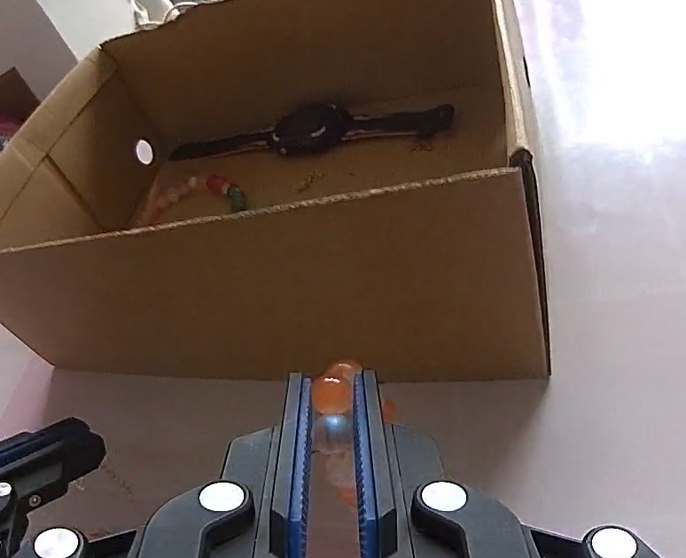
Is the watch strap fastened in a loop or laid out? The watch strap is unfastened and laid out.
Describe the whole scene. A gripper with blue-lined jaws holds some orange and clear beads in front of a brown cardboard box on a pale surface. Inside the box are a dark wristwatch, a beaded bracelet and some small gold-coloured bits. Part of another dark gripper-like device shows at the lower left.
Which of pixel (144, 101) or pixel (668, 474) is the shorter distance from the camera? pixel (668, 474)
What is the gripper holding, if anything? A string of orange and clear beads
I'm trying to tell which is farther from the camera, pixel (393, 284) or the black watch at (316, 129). the black watch at (316, 129)
